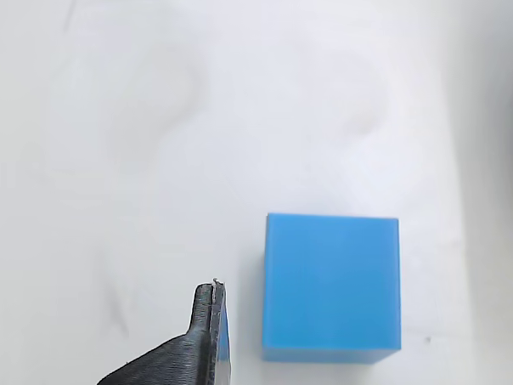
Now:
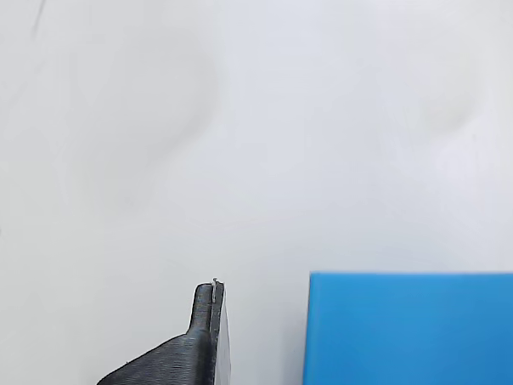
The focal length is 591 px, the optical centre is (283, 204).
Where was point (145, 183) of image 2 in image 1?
[165, 162]
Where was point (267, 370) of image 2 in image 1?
[239, 282]
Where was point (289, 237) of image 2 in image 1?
[256, 203]
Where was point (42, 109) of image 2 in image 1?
[90, 105]
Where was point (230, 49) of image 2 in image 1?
[224, 81]
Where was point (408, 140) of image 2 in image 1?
[333, 151]
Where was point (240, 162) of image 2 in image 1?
[228, 155]
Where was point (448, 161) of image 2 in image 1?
[358, 167]
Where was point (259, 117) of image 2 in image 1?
[241, 128]
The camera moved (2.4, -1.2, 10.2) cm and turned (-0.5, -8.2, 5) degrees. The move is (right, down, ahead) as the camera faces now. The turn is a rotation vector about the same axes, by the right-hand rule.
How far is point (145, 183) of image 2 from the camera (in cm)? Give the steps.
In image 1: (165, 162)
Lens distortion: small
Corrected for the turn = (165, 162) rotated by (0.5, 8.2, -5) degrees = (248, 164)
Shift in x = 248 - 145 = 103 px
Pixels from centre = 248 - 283 = -35 px
Depth = (focal length × move right - pixels from centre × move ahead) / shift = (591 × 2.4 - (-35) × 10.2) / 103 = (1418.4 - (-357)) / 103 = 1775.4 / 103 = 17.2 cm
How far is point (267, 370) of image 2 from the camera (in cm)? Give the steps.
In image 1: (239, 282)
Lens distortion: too large to triangulate
Depth by eye ≈ 14.9 cm
